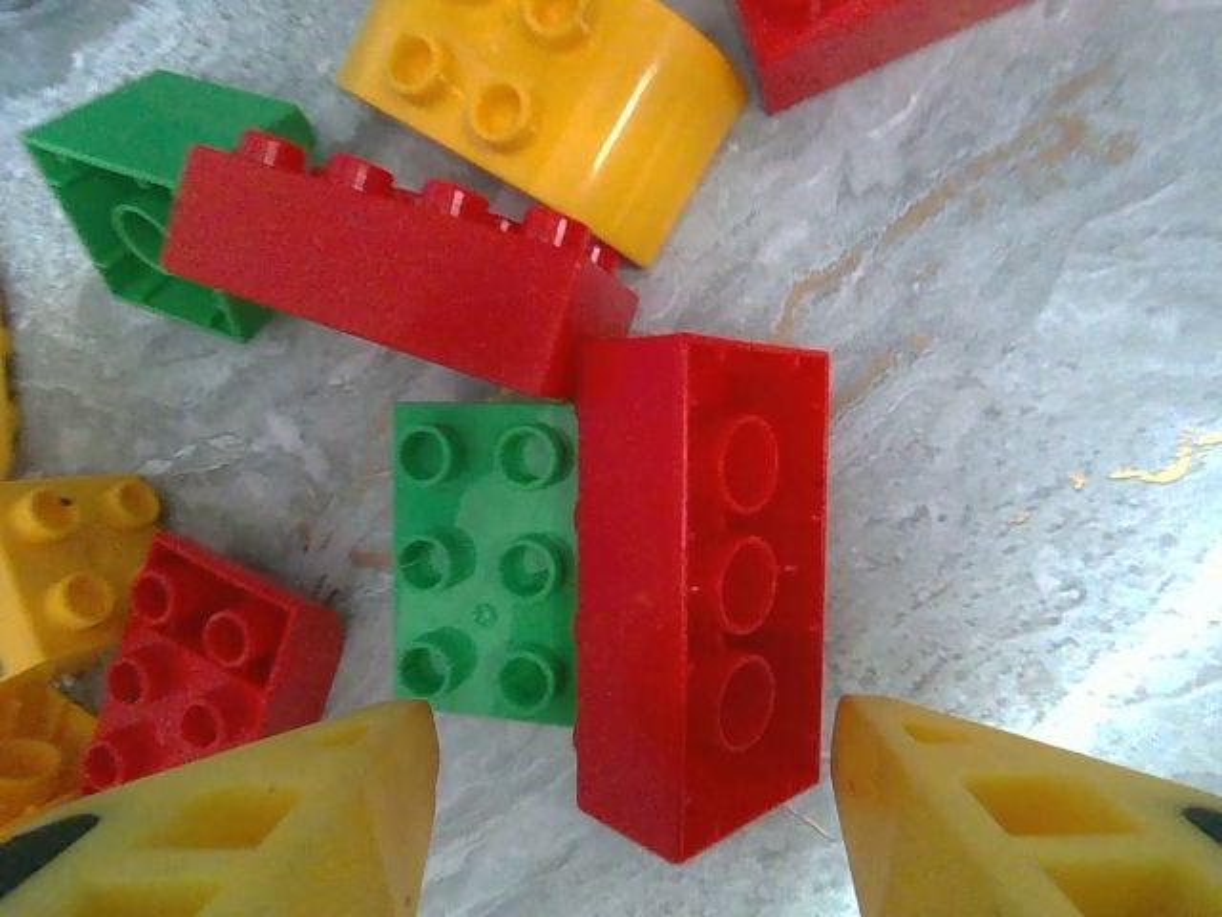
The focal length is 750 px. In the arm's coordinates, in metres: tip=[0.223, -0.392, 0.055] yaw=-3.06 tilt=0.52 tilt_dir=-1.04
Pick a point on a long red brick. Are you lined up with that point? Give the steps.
Long red brick: at (703, 593)
Spot straight below the gripper: (631, 740)
Gap right in the picture: about 0.009 m
Gap up in the picture: about 0.018 m
Picture right, in the arm's axes = (cos(yaw), sin(yaw)) = (cos(-3.06), sin(-3.06)) = (-0.997, -0.082)
Picture up, in the arm's axes = (-sin(yaw), cos(yaw)) = (0.082, -0.997)
Move = gap right * picture right + gap up * picture up = 0.009 * (-0.997, -0.082) + 0.018 * (0.082, -0.997) = (-0.007, -0.019) m
Goal = tip + move = (0.223, -0.392) + (-0.007, -0.019) = (0.216, -0.411) m
Length of the move = sqrt((-0.007)^2 + (-0.019)^2) = 0.02025 m
Lined up (within 0.02 m)? 0.02025 >= 0.02, so no
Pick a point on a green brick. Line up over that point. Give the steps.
Green brick: at (484, 560)
Spot straight below the gripper: (631, 740)
Gap right in the picture: about -0.025 m
Gap up in the picture: about 0.021 m
Picture right, in the arm's axes = (cos(yaw), sin(yaw)) = (cos(-3.06), sin(-3.06)) = (-0.997, -0.082)
Picture up, in the arm's axes = (-sin(yaw), cos(yaw)) = (0.082, -0.997)
Move = gap right * picture right + gap up * picture up = -0.025 * (-0.997, -0.082) + 0.021 * (0.082, -0.997) = (0.027, -0.019) m
Goal = tip + move = (0.223, -0.392) + (0.027, -0.019) = (0.250, -0.411) m
Length of the move = sqrt(0.027^2 + (-0.019)^2) = 0.033 m
Already lined up (within 0.02 m)? 0.033 >= 0.02, so no
